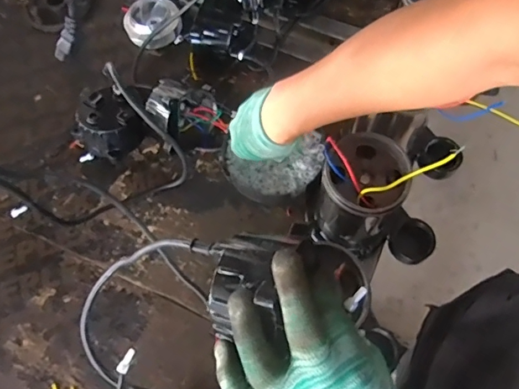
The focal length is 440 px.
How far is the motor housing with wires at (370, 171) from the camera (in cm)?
53.6
